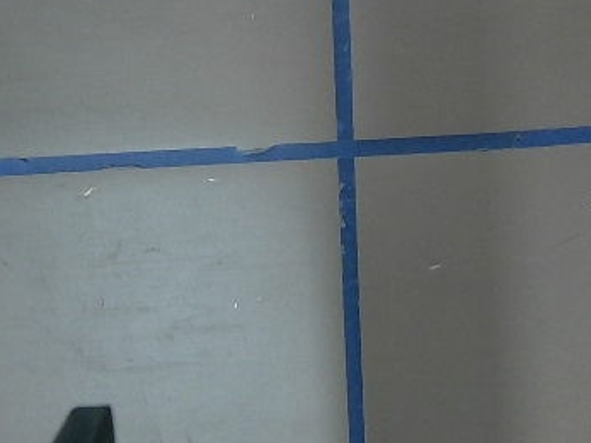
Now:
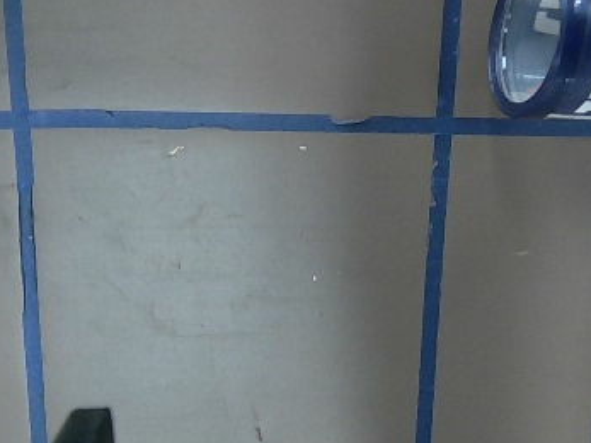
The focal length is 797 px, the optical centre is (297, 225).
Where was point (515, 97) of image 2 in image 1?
moved
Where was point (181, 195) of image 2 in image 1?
[99, 234]
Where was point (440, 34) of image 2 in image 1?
[332, 62]
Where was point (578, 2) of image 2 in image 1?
moved
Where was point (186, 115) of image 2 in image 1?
[97, 156]
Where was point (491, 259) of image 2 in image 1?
[405, 275]
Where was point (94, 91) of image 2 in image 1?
[8, 140]
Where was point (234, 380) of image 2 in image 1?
[166, 411]
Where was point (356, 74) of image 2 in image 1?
[256, 106]
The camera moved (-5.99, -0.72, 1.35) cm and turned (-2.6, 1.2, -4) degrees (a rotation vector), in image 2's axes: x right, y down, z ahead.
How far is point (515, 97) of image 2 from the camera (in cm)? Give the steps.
Same point in image 1: it moved, so can't triangulate
Estimated depth ≈ 38.8 cm
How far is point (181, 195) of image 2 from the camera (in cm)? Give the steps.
Same point in image 1: (99, 234)
Lens distortion: small
Corrected for the turn = (99, 234) rotated by (2.6, -1.2, 4) degrees = (82, 183)
Disparity in x = 82 - 181 = -99 px
Pixels from centre = 82 - 297 = -215 px
Depth = (focal length × move right - pixels from centre × move ahead) / disparity = (797 × (-5.99) - (-215) × 1.35) / (-99) = (-4774.03 - (-290.25)) / (-99) = -4483.78 / (-99) = 45.3 cm
